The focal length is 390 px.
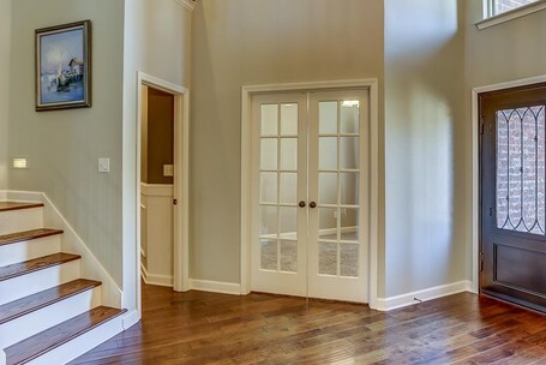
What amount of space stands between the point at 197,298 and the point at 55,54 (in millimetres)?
2492

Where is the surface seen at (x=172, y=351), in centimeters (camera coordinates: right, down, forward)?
(-69, 115, 275)

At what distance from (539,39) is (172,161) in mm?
3598

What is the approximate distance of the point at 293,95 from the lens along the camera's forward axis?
372 centimetres

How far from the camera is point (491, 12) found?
3761 millimetres

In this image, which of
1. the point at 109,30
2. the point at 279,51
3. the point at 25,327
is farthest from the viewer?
the point at 279,51

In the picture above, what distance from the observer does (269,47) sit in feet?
12.2

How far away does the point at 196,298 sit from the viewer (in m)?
3.80

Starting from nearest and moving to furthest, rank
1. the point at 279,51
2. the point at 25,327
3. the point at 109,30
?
the point at 25,327
the point at 109,30
the point at 279,51

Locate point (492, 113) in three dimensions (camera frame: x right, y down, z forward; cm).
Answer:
(210, -66, 370)

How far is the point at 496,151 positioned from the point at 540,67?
82 cm

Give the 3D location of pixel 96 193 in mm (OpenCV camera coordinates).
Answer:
(-1414, 87, 3182)

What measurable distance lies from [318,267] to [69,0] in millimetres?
3186

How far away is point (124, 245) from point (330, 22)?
2.64m

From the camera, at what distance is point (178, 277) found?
4.00 metres

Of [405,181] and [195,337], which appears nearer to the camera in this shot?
[195,337]

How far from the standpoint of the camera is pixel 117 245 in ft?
10.2

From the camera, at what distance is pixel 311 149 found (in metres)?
3.69

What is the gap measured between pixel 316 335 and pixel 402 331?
2.22 ft

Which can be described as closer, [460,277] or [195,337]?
[195,337]

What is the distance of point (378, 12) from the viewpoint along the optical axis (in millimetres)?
3447

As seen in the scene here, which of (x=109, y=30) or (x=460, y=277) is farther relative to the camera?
(x=460, y=277)

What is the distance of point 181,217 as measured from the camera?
395 centimetres
